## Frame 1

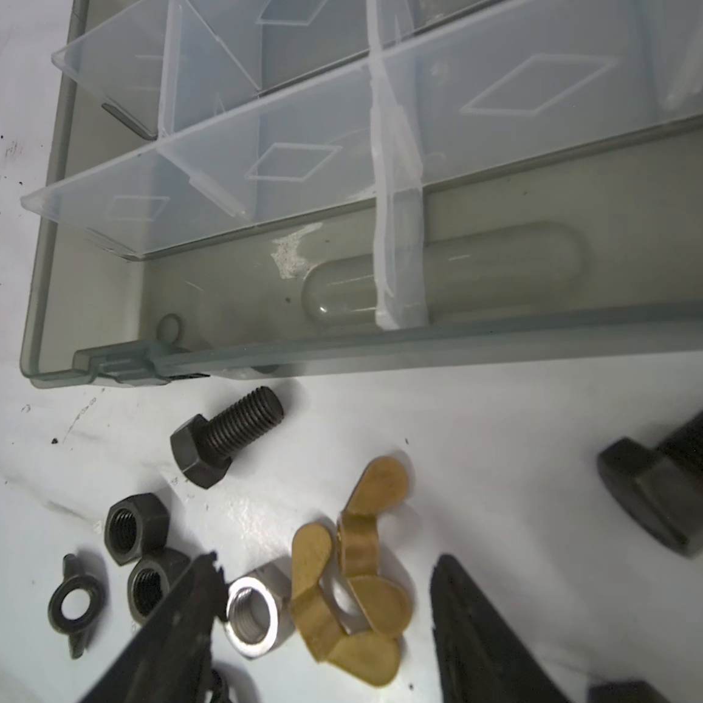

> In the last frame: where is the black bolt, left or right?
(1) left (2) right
1
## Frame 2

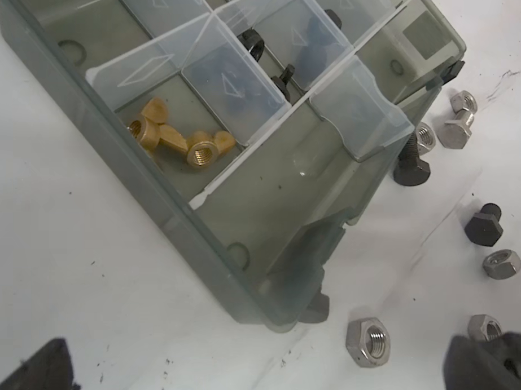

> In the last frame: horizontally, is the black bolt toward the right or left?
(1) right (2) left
1
